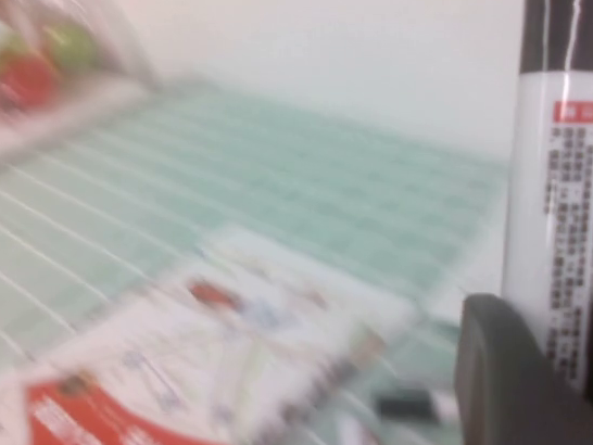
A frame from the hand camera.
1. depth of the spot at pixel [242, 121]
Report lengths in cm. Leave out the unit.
94.1
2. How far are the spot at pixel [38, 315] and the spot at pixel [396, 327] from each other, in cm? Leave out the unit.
31.0
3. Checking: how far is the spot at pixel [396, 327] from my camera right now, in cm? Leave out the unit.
51.1
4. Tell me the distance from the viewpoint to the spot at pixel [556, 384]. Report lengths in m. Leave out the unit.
0.083
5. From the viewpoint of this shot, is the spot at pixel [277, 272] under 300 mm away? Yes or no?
No.
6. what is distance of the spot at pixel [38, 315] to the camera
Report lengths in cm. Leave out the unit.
57.5
